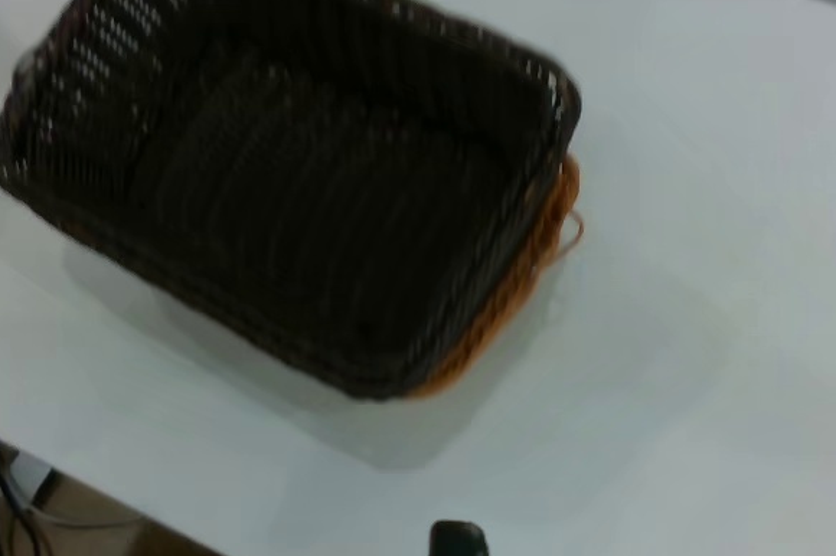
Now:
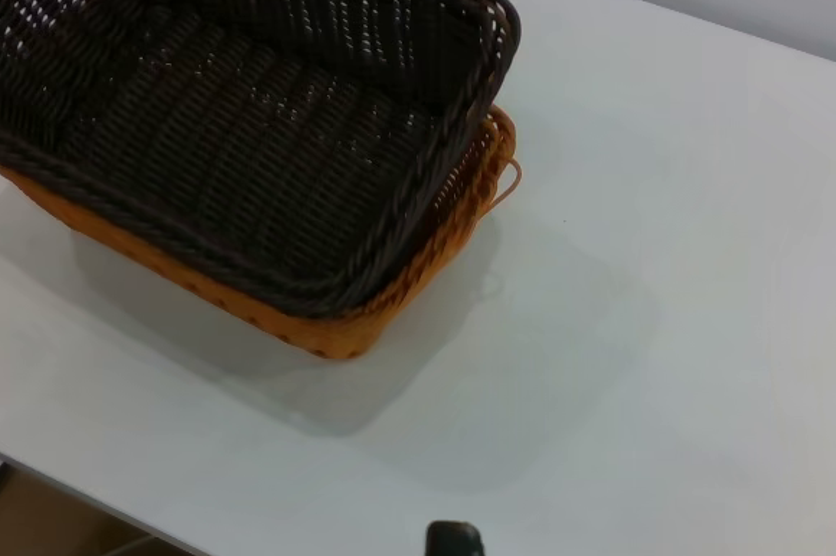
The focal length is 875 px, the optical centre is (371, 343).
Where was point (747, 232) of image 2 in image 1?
[820, 249]
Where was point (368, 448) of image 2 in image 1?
[433, 486]
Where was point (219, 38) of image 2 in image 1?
[279, 70]
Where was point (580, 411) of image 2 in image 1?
[640, 447]
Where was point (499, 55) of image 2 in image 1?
[558, 132]
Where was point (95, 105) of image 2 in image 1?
[162, 148]
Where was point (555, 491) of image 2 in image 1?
[614, 530]
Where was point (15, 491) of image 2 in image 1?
hidden
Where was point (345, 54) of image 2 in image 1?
[403, 94]
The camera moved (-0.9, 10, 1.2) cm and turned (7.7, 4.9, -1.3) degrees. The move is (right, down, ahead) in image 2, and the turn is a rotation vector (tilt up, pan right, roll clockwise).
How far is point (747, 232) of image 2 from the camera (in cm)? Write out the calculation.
Match in image 1: (820, 249)
Lens distortion: small
Without the rotation = (820, 249) rotated by (-7.7, -4.9, 1.3) degrees = (728, 377)
Parallax in y = 377 - 232 = 145 px
Pixels from centre = 377 - 343 = 34 px
Depth = (focal length × move down - pixels from centre × move ahead) / parallax = (875 × 10 - 34 × 1.2) / 145 = (8750 - 40.8) / 145 = 8709.2 / 145 = 60.1 cm
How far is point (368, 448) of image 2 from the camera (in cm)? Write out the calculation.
Match in image 1: (433, 486)
Lens distortion: small
Without the rotation = (433, 486) rotated by (-7.7, -4.9, 1.3) degrees = (354, 610)
Parallax in y = 610 - 448 = 162 px
Pixels from centre = 610 - 343 = 267 px
Depth = (focal length × move down - pixels from centre × move ahead) / parallax = (875 × 10 - 267 × 1.2) / 162 = (8750 - 320.4) / 162 = 8429.6 / 162 = 52.0 cm
